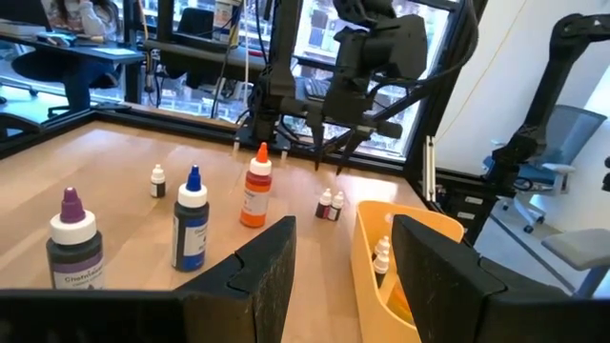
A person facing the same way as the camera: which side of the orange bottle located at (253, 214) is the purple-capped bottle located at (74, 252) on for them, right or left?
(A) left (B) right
(A) left
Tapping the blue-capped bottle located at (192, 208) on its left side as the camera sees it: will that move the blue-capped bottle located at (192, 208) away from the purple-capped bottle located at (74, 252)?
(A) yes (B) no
(A) yes
